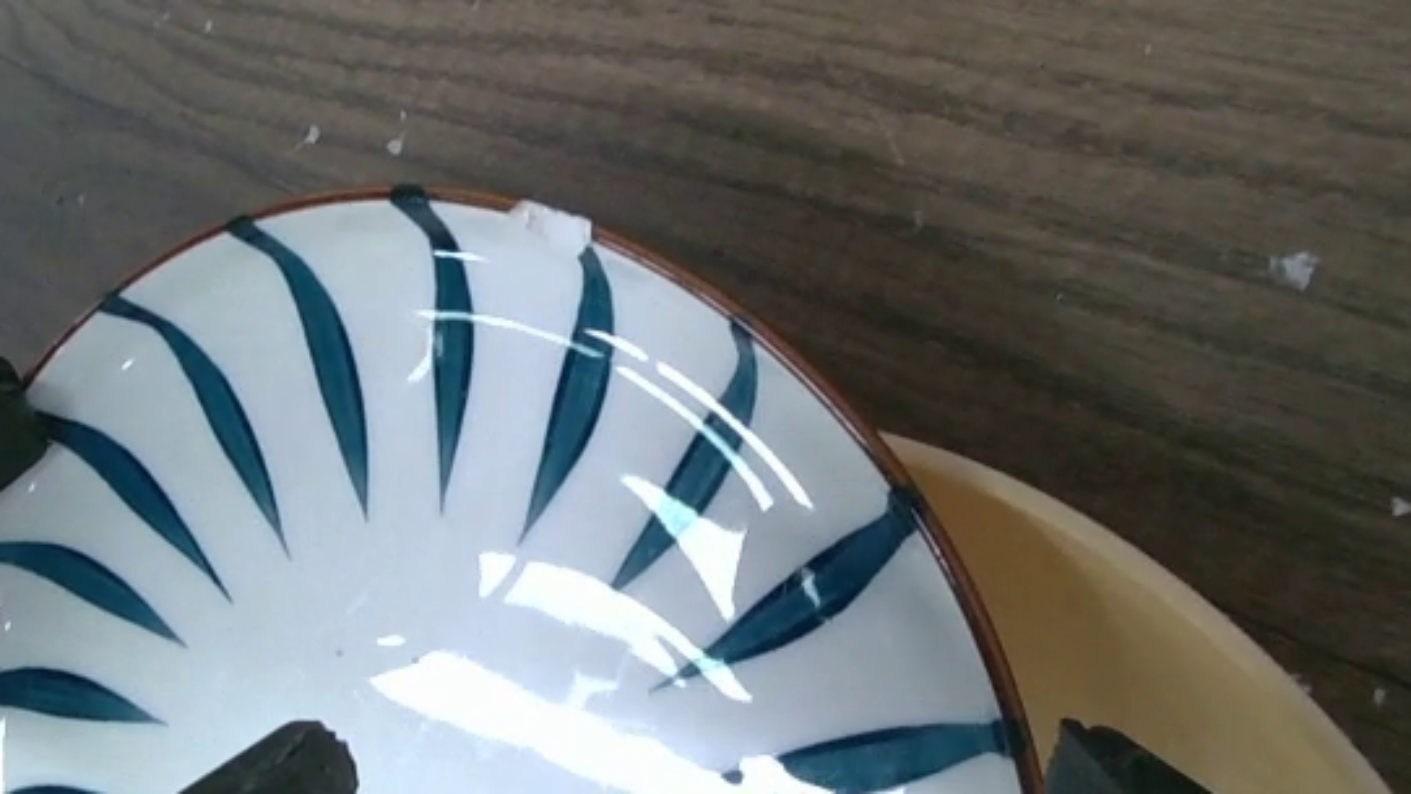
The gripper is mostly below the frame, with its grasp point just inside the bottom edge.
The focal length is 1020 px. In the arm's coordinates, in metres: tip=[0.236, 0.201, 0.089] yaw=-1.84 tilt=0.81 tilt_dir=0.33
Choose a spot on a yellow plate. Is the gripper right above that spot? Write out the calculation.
Yellow plate: at (1110, 641)
Going straight down, the gripper lands at: (867, 744)
Gap right in the picture ≈ 0.029 m
Gap up in the picture ≈ 0.013 m
Picture right, in the arm's axes = (cos(yaw), sin(yaw)) = (cos(-1.84), sin(-1.84)) = (-0.266, -0.964)
Picture up, in the arm's axes = (-sin(yaw), cos(yaw)) = (0.964, -0.266)
Move = gap right × picture right + gap up × picture up = 0.029 × (-0.266, -0.964) + 0.013 × (0.964, -0.266) = (0.005, -0.031) m
New position = tip + move = (0.236, 0.201) + (0.005, -0.031) = (0.241, 0.170) m
Distance to move = √(0.005² + (-0.031)²) = 0.031 m
Lined up (within 0.02 m)? 0.031 ≥ 0.02, so no
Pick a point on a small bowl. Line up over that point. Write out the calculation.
Small bowl: at (438, 477)
Going straight down, the gripper lands at: (867, 744)
Gap right in the picture ≈ -0.064 m
Gap up in the picture ≈ 0.037 m
Picture right, in the arm's axes = (cos(yaw), sin(yaw)) = (cos(-1.84), sin(-1.84)) = (-0.266, -0.964)
Picture up, in the arm's axes = (-sin(yaw), cos(yaw)) = (0.964, -0.266)
Move = gap right × picture right + gap up × picture up = -0.064 × (-0.266, -0.964) + 0.037 × (0.964, -0.266) = (0.053, 0.052) m
New position = tip + move = (0.236, 0.201) + (0.053, 0.052) = (0.289, 0.253) m
Distance to move = √(0.053² + 0.052²) = 0.074 m
Already lined up (within 0.02 m)? 0.074 ≥ 0.02, so no
